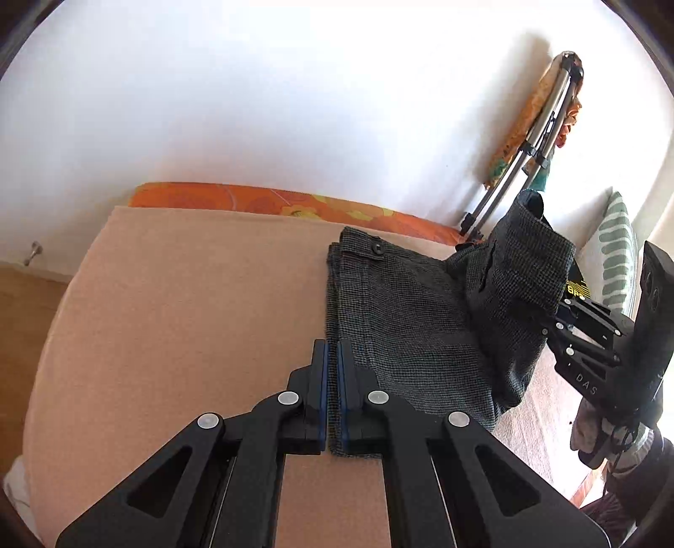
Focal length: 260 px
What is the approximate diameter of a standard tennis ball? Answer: A standard tennis ball is approximately 6.7 centimetres in diameter.
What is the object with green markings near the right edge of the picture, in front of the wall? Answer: It is a white pillow with a green pattern.
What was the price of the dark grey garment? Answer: The photo does not show its price.
Which sits closer to the camera, the point at (x=201, y=232) or the point at (x=345, y=407), in this frame? Answer: Looks like the point at (x=345, y=407).
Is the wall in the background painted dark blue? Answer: No, the wall is white.
Find the distance between the point at (x=531, y=143) and the camera. Measure in mm. Answer: It's roughly 307 millimetres from the lens.
